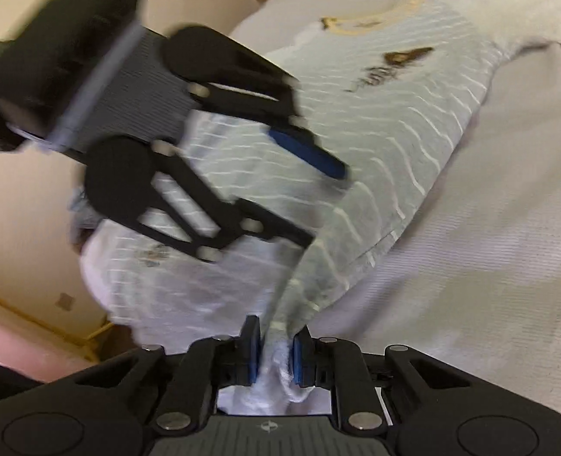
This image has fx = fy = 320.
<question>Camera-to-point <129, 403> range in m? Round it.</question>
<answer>0.06m.</answer>
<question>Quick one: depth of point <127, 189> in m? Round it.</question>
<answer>0.17m.</answer>
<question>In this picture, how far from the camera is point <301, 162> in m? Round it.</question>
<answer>0.27m.</answer>
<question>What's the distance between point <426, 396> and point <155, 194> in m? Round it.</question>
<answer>0.16m.</answer>
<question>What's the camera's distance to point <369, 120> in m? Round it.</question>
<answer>0.25m.</answer>
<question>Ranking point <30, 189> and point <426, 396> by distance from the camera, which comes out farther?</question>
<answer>Point <30, 189>.</answer>
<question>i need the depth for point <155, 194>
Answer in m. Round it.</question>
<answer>0.17m.</answer>
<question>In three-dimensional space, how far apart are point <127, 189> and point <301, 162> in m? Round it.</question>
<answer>0.15m.</answer>
